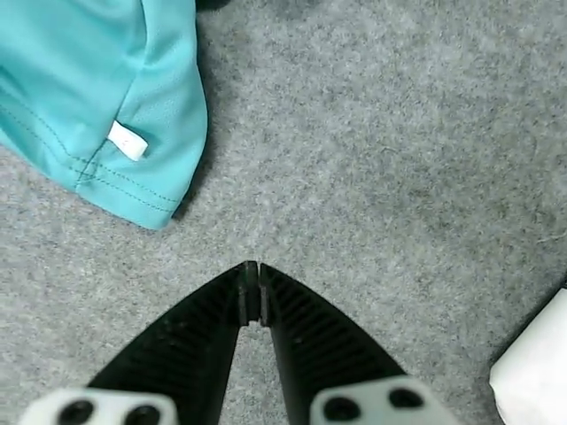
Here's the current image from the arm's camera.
depth reading for the teal shirt at pixel (89,98) - 176 mm
pixel (361,57) → the teal shirt at pixel (89,98) length - 130 mm
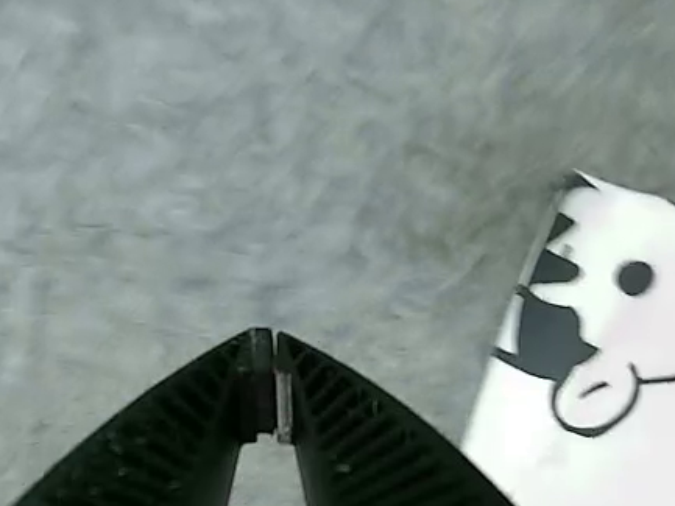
depth reading for the white shirt at pixel (660,416) - 215 mm
pixel (233,214) → the white shirt at pixel (660,416) length - 139 mm
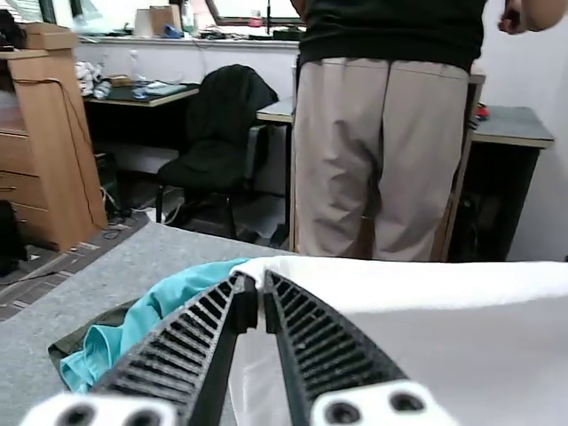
depth reading for pixel (362,79) - 747 mm
pixel (146,370) → pixel (29,73) length - 1868 mm
